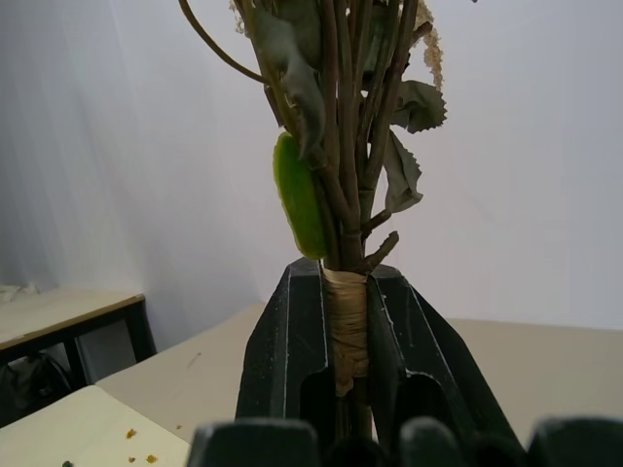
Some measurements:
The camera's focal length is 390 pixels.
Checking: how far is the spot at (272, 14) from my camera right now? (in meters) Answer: about 0.070 m
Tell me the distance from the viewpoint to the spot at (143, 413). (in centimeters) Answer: about 51.4 cm
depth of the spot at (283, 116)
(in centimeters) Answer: about 7.2 cm
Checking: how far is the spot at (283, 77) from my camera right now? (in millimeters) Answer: about 70 mm
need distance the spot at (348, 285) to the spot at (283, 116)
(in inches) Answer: about 1.4 in
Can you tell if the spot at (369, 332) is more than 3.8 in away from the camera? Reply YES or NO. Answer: NO
